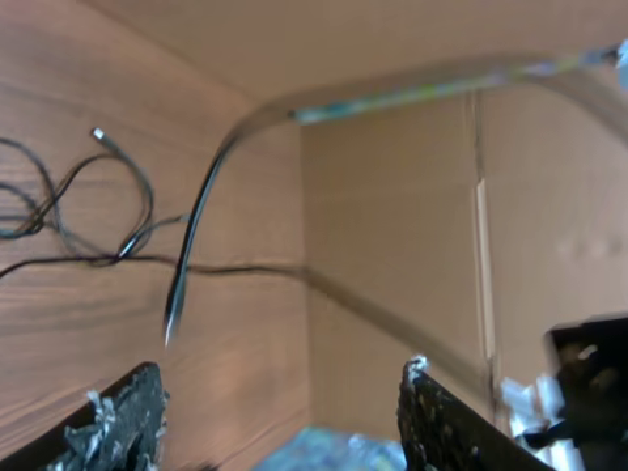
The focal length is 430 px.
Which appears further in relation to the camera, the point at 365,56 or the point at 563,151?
the point at 563,151

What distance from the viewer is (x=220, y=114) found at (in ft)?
2.803

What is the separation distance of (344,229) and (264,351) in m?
0.367

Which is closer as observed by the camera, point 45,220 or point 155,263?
point 45,220

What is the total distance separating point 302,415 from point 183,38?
0.890 m

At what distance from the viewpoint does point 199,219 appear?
77.5 cm

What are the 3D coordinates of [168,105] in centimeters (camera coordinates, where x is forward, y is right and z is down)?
(72.2, -25.3, -22.6)

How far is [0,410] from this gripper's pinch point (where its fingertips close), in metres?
0.524

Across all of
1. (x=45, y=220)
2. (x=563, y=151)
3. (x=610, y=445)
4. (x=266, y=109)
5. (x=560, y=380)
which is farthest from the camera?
(x=266, y=109)

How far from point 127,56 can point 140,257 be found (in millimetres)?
316

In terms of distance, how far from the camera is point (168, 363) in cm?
68.2

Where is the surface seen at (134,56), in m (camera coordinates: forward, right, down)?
(0.660, -0.288, -0.286)

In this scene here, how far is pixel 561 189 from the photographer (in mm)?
893

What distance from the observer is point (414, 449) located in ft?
0.284

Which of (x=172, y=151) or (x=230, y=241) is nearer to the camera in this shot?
(x=172, y=151)

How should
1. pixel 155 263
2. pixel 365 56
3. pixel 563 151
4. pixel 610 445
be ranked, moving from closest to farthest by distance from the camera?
pixel 610 445, pixel 155 263, pixel 365 56, pixel 563 151

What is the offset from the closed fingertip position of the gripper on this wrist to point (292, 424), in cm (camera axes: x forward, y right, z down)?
(92.6, -4.6, 42.2)

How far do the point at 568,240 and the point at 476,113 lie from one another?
0.330 metres

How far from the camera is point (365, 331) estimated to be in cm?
106.3

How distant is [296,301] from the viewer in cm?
108.3

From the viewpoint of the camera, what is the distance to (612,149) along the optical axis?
2.810 feet

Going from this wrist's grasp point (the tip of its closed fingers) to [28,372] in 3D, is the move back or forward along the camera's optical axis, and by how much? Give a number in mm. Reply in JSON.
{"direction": "forward", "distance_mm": 388}

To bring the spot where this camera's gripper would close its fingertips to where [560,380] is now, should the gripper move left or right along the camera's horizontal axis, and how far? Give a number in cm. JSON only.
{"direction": "right", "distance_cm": 13.0}

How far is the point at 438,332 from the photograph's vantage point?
989 mm

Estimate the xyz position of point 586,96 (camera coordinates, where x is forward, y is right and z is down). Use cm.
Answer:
(87.9, 54.3, -27.8)

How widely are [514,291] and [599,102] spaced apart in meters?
0.408

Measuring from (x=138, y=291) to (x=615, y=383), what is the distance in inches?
23.48
